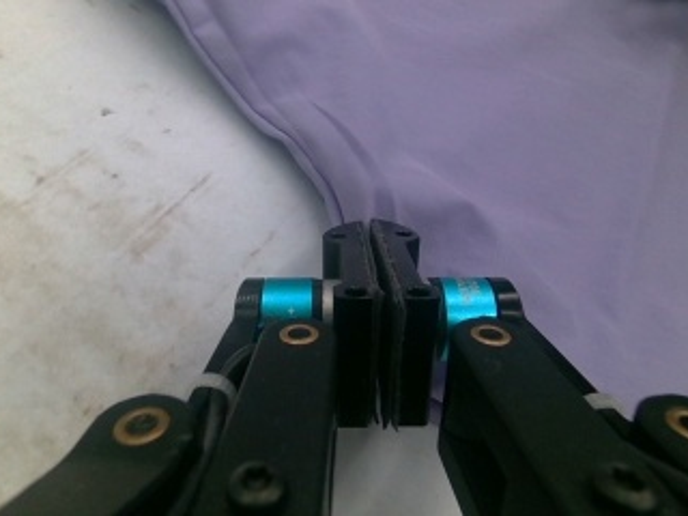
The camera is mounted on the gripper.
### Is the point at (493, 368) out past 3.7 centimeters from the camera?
yes

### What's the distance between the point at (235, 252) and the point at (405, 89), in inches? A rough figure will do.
3 inches

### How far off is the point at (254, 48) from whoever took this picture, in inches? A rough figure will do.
5 inches

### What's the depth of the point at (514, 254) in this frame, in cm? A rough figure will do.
12 centimeters

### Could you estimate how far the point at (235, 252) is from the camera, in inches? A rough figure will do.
4 inches

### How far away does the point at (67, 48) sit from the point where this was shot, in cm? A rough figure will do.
13 centimeters

